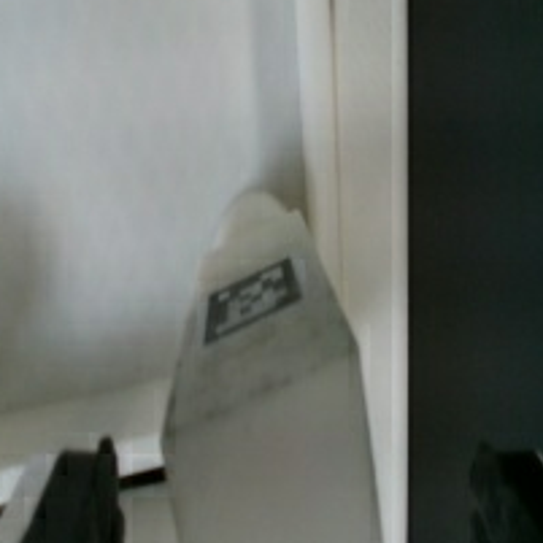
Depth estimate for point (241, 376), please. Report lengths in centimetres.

6.9cm

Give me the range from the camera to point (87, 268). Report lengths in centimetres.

14.9cm

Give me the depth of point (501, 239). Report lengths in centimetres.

16.4cm

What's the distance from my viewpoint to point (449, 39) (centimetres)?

15.0cm

